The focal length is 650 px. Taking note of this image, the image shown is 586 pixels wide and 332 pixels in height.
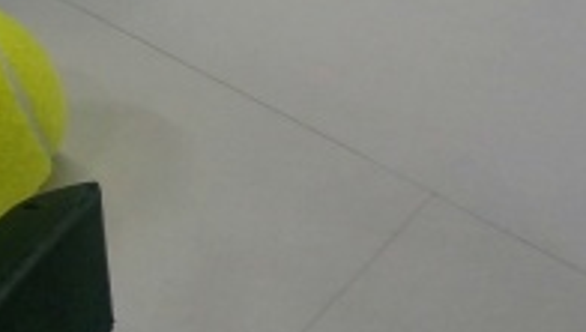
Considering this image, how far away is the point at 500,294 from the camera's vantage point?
0.168m

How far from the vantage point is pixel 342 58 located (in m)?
0.244

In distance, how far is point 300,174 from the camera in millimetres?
204

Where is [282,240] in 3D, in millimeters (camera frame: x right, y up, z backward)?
(-3, -21, -186)

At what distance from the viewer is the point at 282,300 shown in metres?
0.172

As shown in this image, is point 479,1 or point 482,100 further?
point 479,1

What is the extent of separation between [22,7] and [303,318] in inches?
7.85

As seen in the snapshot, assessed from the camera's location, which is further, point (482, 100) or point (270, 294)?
point (482, 100)

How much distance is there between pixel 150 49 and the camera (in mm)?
257

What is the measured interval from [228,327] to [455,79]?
0.400 feet

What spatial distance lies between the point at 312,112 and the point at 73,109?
8.6 cm

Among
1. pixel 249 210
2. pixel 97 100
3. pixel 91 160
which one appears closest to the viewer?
pixel 249 210

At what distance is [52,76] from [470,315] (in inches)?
5.20

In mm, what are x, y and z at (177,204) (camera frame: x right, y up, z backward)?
(-35, -12, -199)

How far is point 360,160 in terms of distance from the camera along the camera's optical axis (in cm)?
20.6

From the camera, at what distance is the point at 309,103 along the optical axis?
0.227 meters

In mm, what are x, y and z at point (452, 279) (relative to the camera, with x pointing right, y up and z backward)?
(43, -31, -172)

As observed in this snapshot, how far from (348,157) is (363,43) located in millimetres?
62

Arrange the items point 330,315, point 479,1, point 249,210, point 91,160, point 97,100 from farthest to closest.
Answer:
point 479,1 → point 97,100 → point 91,160 → point 249,210 → point 330,315

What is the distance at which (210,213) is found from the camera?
0.195 meters

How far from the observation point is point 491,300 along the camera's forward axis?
167 mm

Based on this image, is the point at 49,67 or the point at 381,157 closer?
the point at 49,67

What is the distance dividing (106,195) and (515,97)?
140 millimetres
